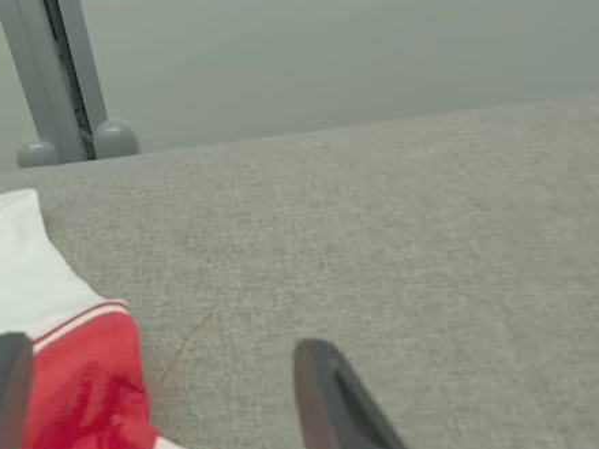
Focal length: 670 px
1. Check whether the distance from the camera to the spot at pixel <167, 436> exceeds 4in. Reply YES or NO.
YES
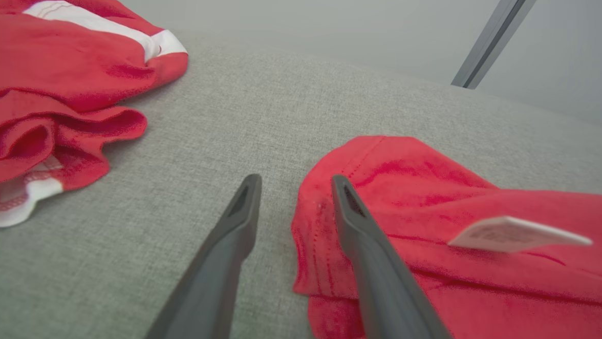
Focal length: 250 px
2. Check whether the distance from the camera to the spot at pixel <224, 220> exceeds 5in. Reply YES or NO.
NO
